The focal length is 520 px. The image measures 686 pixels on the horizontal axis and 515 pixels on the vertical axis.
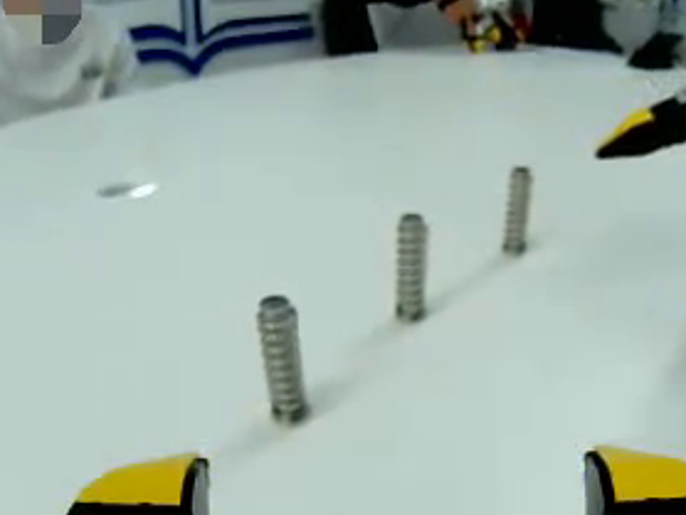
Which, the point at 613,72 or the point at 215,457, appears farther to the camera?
the point at 613,72

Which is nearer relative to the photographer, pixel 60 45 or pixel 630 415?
pixel 630 415

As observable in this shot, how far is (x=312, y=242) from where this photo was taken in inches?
14.35

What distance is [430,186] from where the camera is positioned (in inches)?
17.81

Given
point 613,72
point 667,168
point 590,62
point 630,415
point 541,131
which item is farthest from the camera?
point 590,62

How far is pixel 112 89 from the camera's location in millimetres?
1271

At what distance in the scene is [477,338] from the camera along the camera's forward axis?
0.861ft

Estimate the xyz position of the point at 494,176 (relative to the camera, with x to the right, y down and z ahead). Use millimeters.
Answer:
(142, -76, 471)

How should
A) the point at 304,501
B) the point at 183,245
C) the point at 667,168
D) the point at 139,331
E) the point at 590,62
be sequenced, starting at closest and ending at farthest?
the point at 304,501, the point at 139,331, the point at 183,245, the point at 667,168, the point at 590,62

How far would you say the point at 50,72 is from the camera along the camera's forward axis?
1107 mm

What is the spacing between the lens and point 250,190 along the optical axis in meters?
0.458

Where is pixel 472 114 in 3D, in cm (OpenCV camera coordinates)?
(17.8, -19.7, 68.8)

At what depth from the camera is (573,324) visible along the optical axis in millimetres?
265

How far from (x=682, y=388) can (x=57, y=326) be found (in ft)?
1.119

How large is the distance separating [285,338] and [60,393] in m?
0.127

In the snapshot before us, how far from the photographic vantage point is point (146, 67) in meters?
2.073

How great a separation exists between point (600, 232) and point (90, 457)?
357mm

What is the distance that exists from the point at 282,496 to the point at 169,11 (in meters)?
2.297

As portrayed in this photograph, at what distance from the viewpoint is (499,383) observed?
0.758 ft

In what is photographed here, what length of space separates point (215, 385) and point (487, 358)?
0.132 meters

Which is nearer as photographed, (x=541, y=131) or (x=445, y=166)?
(x=445, y=166)

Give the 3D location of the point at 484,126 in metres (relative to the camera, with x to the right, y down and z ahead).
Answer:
(0.177, -0.164, 0.625)

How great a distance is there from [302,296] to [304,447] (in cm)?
11.3
